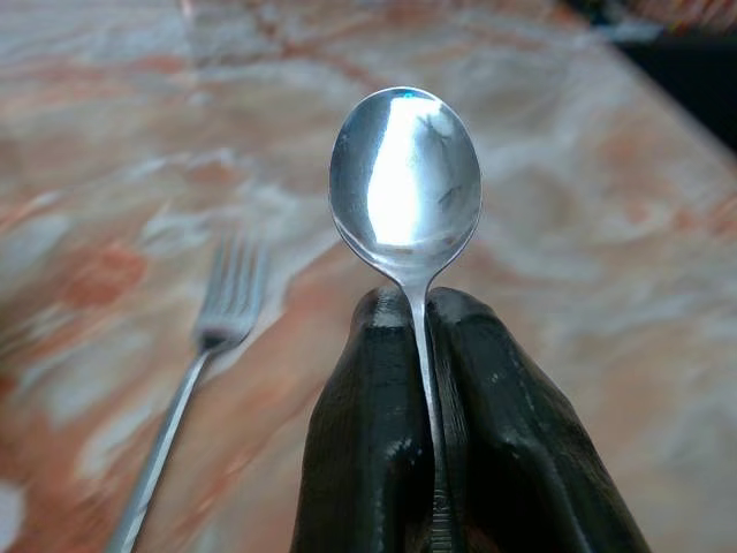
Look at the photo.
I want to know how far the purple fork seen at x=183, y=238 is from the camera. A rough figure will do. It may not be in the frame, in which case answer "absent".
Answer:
absent
Is there a steel spoon in view? Write 1 for yes and 0 for no.
Answer:
1
Has the fork seen at x=181, y=400 got more than 10 centimetres of space between it and the camera? Write 1 for yes and 0 for no. It may not be in the frame, in which case answer "absent".
Answer:
1
Say which is more distant from the camera: point x=198, y=278 or point x=378, y=330.
Answer:
Point x=198, y=278.
